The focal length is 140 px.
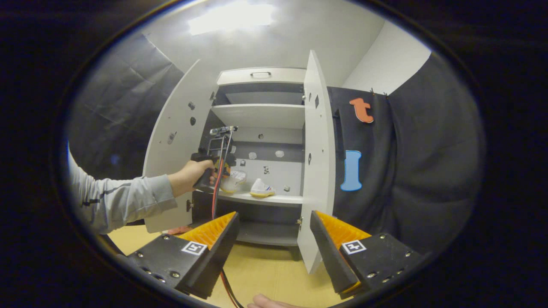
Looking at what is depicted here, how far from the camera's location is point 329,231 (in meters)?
0.100

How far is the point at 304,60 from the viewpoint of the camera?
123.5cm

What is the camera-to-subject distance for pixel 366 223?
731mm

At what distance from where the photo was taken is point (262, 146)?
2.731 ft

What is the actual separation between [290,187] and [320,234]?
0.674 meters

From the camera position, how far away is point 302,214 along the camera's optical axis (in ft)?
1.403

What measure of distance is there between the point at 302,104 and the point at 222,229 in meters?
0.831

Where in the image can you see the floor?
(265,269)

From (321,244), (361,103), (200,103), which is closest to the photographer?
(321,244)

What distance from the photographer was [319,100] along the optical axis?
31.9 centimetres

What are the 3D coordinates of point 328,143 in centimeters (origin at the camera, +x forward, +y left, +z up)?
(25.3, -10.6, 3.2)

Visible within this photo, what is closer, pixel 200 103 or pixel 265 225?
pixel 200 103

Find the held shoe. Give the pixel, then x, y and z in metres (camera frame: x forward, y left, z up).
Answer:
(234, 179), at (0.496, 0.151, -0.097)

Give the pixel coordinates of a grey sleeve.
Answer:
(120, 199)

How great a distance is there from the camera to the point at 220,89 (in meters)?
0.664

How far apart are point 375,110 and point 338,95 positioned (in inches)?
14.83

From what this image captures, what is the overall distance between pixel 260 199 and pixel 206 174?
0.722 feet

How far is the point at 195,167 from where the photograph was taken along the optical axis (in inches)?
13.30

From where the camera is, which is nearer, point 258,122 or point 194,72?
point 194,72

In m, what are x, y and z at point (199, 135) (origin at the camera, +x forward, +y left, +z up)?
(0.552, 0.344, 0.112)
